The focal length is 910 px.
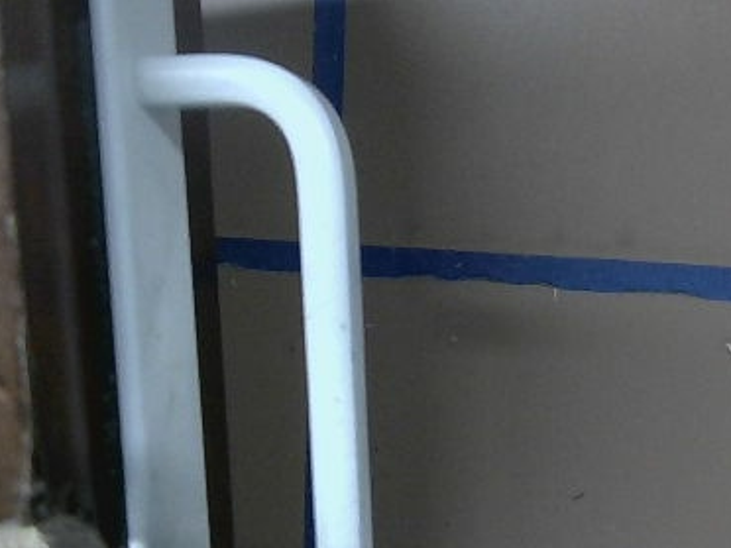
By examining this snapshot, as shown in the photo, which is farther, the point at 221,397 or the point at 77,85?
the point at 221,397

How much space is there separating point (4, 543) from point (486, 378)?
14.2 centimetres

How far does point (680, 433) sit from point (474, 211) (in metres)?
0.089

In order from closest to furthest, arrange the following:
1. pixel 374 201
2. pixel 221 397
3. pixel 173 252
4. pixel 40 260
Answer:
pixel 40 260, pixel 173 252, pixel 221 397, pixel 374 201

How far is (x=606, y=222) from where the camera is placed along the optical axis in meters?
0.262

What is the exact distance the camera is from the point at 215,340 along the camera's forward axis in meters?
0.165

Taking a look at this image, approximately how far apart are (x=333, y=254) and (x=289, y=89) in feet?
0.082

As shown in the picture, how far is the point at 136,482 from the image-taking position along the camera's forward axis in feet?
0.454

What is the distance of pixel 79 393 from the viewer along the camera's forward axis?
0.415 ft

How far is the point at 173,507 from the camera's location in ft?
0.483

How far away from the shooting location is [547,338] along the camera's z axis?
0.886ft

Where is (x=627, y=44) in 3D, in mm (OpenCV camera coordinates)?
(74, -65, 256)

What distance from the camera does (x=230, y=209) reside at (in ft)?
0.958

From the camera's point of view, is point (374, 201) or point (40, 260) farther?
point (374, 201)

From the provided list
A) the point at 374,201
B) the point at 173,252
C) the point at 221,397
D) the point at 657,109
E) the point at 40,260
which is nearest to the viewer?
the point at 40,260

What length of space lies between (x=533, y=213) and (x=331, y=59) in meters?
0.077

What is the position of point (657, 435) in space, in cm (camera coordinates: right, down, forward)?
(8.6, 4.7, 26.5)

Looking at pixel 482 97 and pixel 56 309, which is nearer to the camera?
pixel 56 309

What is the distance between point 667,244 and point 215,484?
0.154m

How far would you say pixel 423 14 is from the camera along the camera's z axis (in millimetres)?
270

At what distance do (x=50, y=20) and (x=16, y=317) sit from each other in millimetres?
39

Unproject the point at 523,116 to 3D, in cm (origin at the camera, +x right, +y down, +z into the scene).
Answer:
(4.6, -4.6, 26.5)

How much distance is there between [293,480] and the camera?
296 mm
